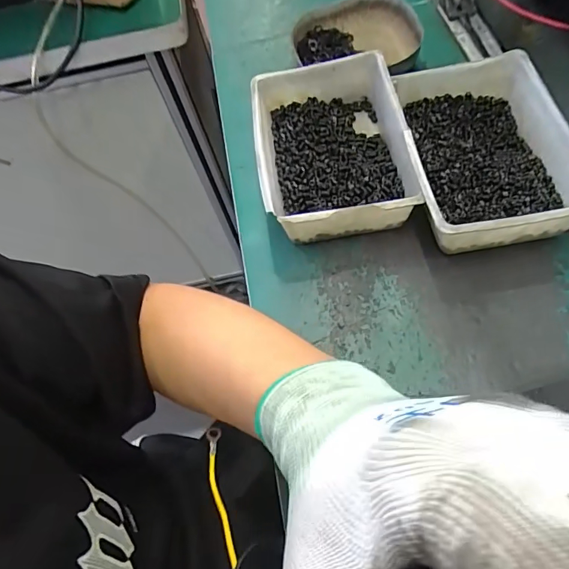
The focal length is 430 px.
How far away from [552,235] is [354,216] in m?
0.173

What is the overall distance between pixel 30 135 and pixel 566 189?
2.546 ft

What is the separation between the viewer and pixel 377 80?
1.485ft

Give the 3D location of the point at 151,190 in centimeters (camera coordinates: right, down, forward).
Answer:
(-24.5, -17.2, 84.8)

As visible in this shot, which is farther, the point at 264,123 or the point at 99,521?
the point at 264,123

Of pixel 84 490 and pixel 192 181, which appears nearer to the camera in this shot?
pixel 84 490

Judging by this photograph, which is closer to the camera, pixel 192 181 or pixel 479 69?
pixel 479 69

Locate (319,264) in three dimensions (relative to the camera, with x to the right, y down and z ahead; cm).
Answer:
(3.4, -1.8, 40.0)

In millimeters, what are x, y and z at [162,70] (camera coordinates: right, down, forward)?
(-179, -320, 695)

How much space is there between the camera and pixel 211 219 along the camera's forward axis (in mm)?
903

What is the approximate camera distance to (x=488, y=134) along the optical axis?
1.373 feet

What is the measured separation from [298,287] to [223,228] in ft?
1.831

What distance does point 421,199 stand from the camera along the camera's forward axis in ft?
1.141

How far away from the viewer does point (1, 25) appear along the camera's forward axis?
70.9cm

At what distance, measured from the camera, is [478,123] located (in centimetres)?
42.5

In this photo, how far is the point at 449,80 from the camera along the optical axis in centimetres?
42.4

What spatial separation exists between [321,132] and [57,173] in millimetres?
562

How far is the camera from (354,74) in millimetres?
460

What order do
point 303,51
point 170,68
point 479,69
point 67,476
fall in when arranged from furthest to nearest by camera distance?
1. point 170,68
2. point 303,51
3. point 479,69
4. point 67,476

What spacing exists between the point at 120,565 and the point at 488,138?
0.455 meters

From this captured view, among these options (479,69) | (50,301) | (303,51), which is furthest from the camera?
(303,51)

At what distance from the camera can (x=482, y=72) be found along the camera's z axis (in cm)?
42.2

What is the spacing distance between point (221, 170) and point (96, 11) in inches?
12.12
